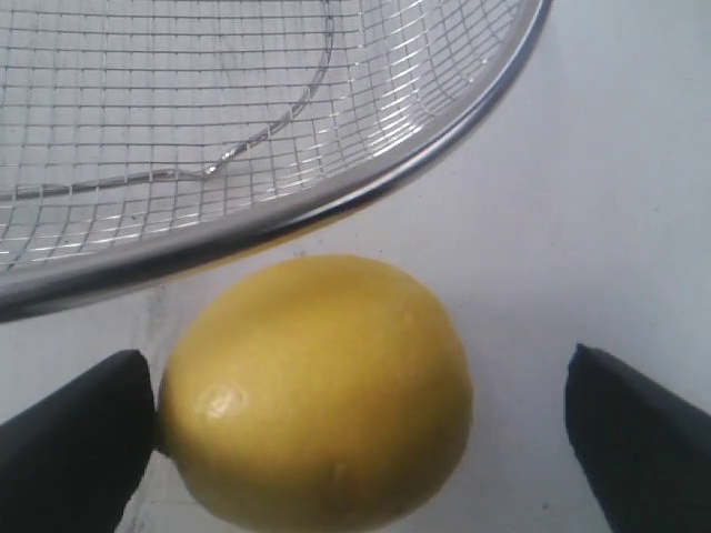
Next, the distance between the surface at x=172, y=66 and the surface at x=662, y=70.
18.6cm
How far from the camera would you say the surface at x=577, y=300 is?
17.5cm
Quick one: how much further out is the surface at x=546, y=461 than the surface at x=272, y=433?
6.3cm
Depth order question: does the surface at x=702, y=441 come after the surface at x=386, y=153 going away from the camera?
no
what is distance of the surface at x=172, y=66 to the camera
17.0cm
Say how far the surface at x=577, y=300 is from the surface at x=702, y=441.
9.8cm
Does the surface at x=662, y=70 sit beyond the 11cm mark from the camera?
yes
